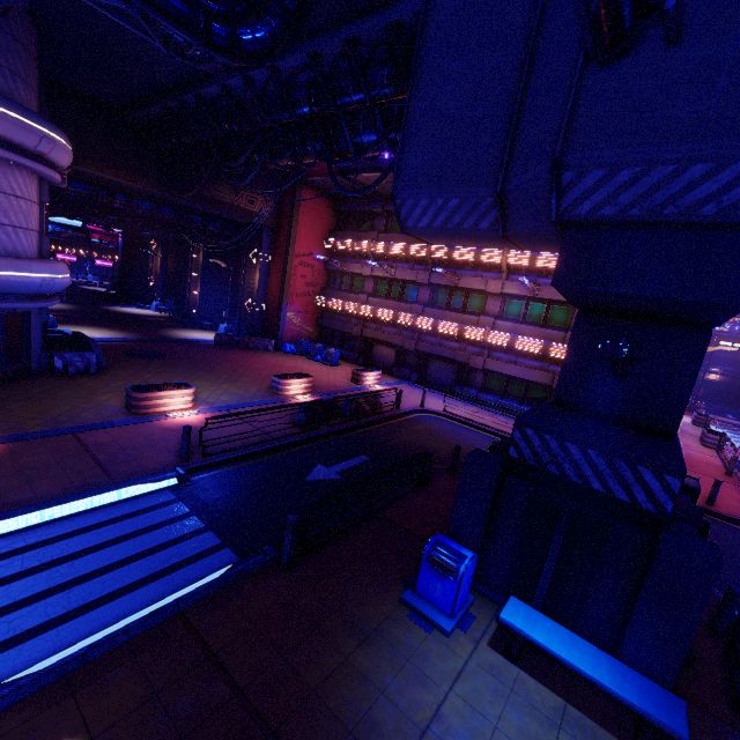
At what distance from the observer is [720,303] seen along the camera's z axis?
5535 millimetres

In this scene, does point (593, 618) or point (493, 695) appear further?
point (593, 618)

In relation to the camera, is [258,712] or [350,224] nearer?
[258,712]

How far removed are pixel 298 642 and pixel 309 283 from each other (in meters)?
27.0

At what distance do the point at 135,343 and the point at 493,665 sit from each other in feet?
82.2

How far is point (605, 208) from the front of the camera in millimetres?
6109

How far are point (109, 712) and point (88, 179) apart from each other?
26164mm

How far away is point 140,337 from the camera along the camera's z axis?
84.1 ft

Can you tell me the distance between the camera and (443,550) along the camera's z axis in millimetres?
6965

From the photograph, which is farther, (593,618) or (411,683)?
(593,618)

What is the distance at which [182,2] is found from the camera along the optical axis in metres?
7.66

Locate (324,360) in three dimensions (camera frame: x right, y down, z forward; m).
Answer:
(-3.44, -0.74, 27.89)

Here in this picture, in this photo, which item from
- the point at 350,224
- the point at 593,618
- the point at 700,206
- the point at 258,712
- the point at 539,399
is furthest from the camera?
the point at 350,224

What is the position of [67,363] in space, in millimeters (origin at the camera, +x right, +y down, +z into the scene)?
(-13018, -274, 15930)

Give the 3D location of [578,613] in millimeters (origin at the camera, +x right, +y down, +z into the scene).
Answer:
(3719, 4337, 6594)

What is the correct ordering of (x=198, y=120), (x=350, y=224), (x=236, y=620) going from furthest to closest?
(x=350, y=224), (x=198, y=120), (x=236, y=620)

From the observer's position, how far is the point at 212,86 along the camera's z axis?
14.4 meters

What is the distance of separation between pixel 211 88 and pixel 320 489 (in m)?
15.8

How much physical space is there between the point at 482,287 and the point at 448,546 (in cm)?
1874

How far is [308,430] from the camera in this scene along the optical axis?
14.3m

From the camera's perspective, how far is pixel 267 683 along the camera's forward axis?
5.20 m

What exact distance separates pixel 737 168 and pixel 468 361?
62.2ft

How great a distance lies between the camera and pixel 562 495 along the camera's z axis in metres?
6.76
